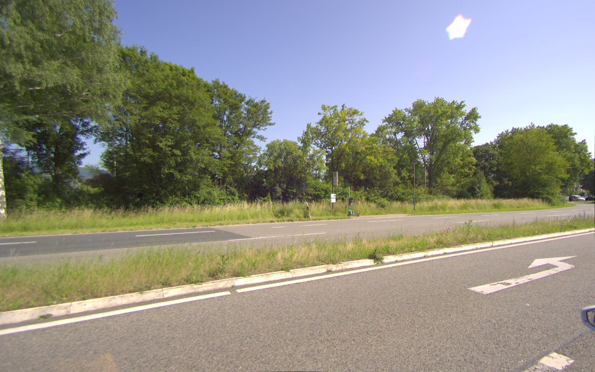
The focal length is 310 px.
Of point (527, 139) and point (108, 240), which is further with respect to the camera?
point (527, 139)

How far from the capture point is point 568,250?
24.9 ft

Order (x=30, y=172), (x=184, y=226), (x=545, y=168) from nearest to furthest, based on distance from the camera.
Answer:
(x=184, y=226), (x=30, y=172), (x=545, y=168)

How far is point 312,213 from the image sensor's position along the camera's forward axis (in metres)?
22.4

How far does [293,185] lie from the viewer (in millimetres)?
31820

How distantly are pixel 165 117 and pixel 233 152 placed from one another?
9698 millimetres

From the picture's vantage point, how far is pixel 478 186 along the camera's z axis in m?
57.3

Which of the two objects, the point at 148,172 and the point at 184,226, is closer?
the point at 184,226

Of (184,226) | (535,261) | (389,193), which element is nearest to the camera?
(535,261)

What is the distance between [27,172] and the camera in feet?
69.6

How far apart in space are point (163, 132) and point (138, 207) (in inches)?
255

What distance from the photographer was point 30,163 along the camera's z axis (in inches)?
973

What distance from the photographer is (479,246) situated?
25.6 feet

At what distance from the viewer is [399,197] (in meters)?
43.0

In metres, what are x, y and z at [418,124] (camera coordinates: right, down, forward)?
(17.64, -9.13, 45.36)

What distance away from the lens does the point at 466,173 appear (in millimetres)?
67412

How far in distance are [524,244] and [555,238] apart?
6.21 ft

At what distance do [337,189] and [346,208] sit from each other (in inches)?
436

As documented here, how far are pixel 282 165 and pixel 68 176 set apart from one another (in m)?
19.3

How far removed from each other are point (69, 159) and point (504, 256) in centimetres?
3248

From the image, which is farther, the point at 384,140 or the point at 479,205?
the point at 384,140

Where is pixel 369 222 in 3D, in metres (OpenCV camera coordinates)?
(3.66, 1.72, 15.97)

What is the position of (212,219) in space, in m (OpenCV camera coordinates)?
(-5.29, 1.83, 18.50)
